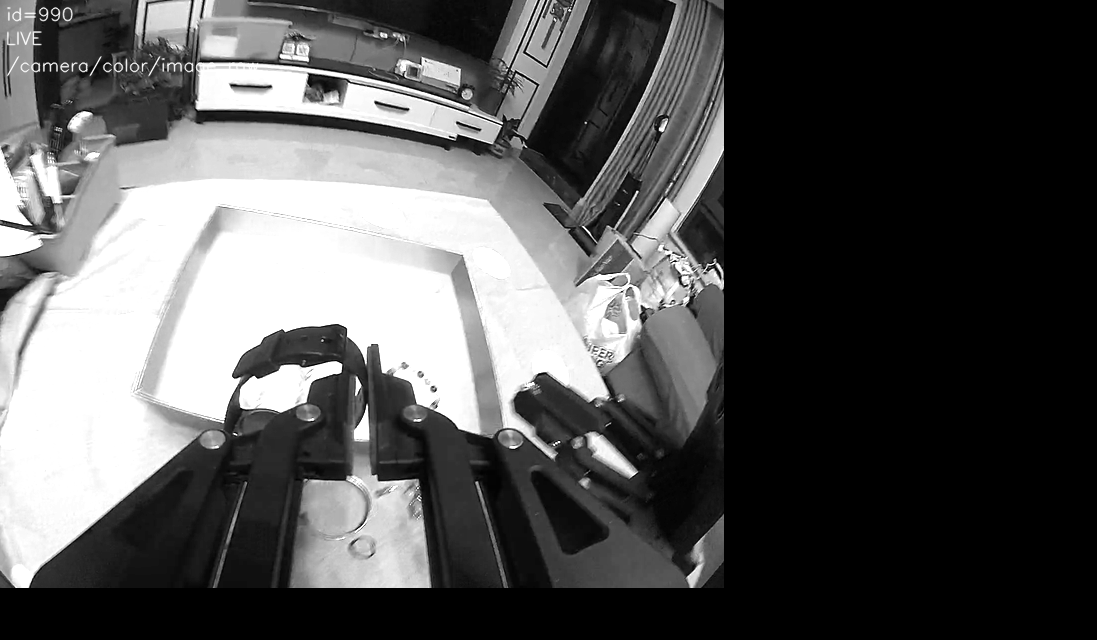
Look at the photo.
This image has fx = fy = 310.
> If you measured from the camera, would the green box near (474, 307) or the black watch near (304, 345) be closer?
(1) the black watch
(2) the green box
(1)
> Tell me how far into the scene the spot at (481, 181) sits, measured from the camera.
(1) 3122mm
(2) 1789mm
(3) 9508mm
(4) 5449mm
(2)
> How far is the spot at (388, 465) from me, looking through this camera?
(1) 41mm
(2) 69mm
(2)
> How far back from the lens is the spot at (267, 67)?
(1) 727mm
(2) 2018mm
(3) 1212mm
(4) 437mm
(3)
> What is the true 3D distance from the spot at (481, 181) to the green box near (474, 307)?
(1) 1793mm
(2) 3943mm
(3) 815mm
(1)
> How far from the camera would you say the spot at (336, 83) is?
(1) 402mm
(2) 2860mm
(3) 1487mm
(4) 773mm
(3)
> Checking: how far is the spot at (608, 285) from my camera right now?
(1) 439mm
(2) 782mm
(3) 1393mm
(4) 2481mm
(2)
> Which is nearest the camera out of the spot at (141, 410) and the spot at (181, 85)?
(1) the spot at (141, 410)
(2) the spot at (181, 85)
(1)
